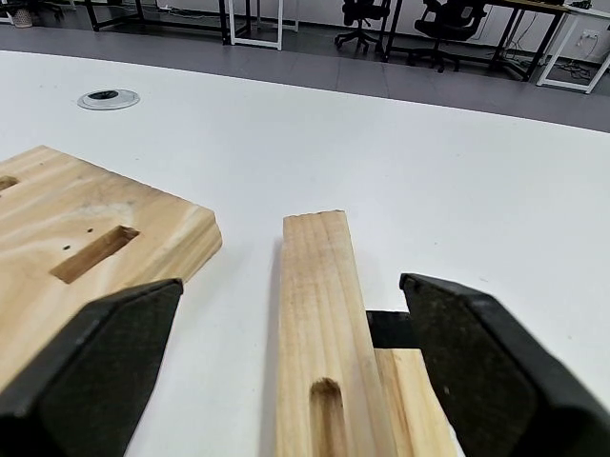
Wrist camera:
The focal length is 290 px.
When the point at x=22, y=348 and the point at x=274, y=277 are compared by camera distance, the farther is the point at x=274, y=277.
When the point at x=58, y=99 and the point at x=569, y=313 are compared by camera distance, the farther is the point at x=58, y=99.
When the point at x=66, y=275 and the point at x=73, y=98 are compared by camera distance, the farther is the point at x=73, y=98.
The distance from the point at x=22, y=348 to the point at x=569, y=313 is 24.6 centimeters.
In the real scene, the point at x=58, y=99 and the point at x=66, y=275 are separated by 29.0 centimeters, point to point.
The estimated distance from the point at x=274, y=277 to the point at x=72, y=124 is 26.5 centimeters.
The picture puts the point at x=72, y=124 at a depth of 26.8 centimeters.
